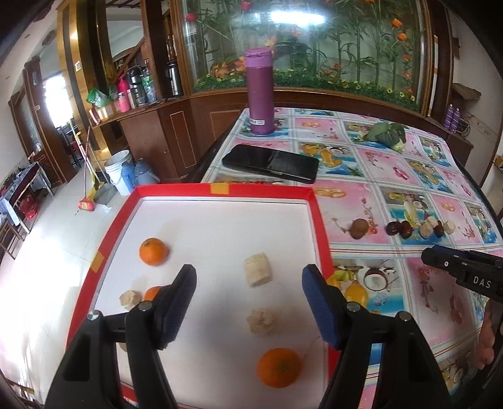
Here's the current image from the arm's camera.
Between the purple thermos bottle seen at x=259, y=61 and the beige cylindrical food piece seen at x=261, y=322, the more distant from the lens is the purple thermos bottle.
